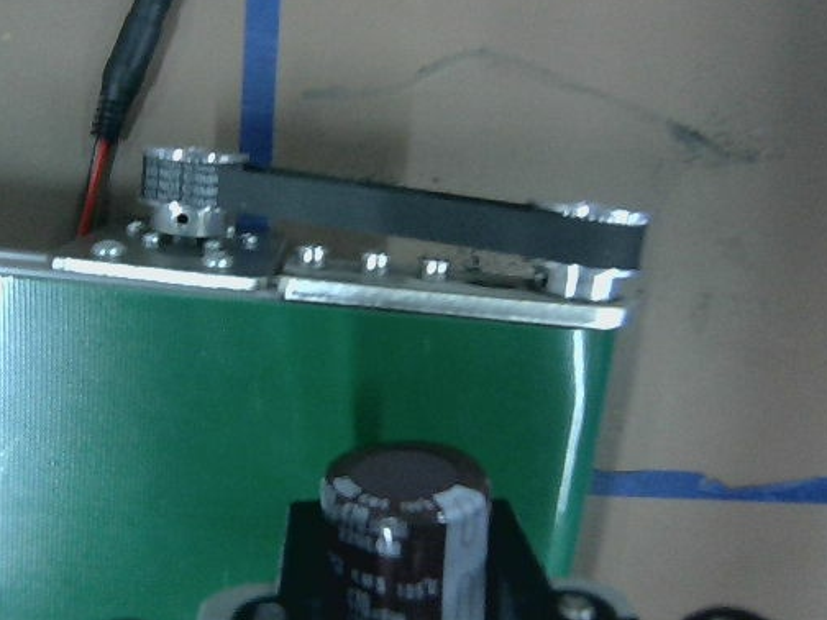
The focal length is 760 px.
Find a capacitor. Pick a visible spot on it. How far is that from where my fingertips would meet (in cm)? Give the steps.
Where the fingertips would meet: at (399, 545), depth ≈ 16.0 cm
Capacitor: at (406, 504), depth ≈ 12.8 cm
Ahead = object depth − fingertip depth = 12.8 − 16.0 = -3.2 cm
Right of the fingertips ≈ -0.1 cm
Down from the fingertips ≈ -1.9 cm
Straight-line distance = √(ahead² + right² + down²) = √((-3.2)² + (-0.1)² + (-1.9)²) = 3.7 cm
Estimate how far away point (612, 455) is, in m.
0.244
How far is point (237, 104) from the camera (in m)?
0.220
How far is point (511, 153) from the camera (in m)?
0.225
